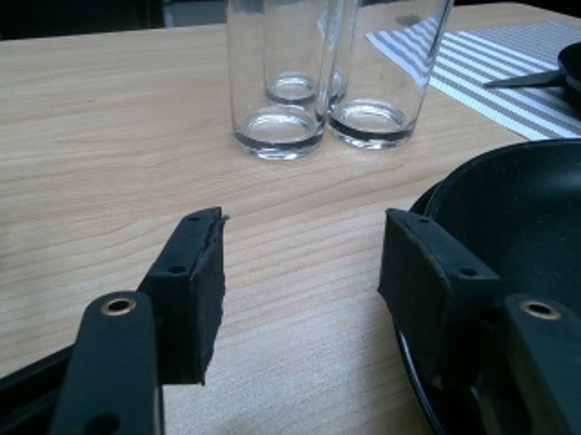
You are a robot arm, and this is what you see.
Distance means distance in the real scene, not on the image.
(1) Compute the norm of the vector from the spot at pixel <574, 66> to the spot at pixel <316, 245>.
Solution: Around 11.6 in
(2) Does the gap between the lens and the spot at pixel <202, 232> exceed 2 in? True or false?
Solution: True
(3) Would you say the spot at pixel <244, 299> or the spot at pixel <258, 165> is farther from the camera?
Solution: The spot at pixel <258, 165>
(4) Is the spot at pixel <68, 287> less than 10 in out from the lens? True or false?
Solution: True
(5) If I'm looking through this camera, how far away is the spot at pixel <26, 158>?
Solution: Around 8.7 in
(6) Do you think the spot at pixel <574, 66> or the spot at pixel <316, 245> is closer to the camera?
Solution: The spot at pixel <316, 245>
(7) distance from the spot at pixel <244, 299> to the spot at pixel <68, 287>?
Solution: Around 2.8 in
